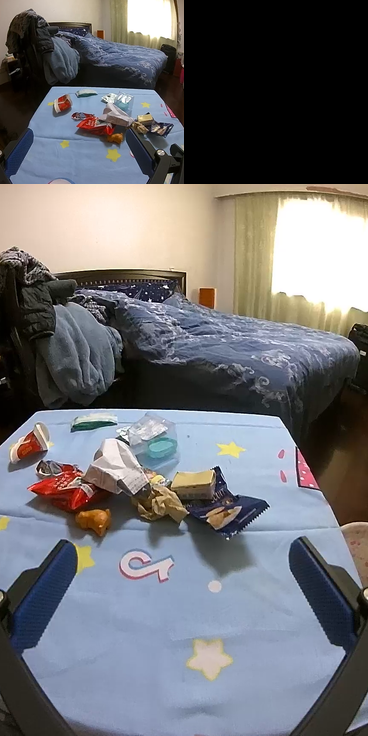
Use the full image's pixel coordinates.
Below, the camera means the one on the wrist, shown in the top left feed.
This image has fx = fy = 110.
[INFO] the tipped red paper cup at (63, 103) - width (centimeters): 6.8
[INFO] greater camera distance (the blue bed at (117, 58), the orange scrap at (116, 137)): blue bed
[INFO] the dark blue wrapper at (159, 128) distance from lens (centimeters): 26.8
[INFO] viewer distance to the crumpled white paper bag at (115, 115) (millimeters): 324
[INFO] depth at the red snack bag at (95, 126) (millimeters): 311
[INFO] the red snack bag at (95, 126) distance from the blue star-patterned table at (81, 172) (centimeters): 13.7
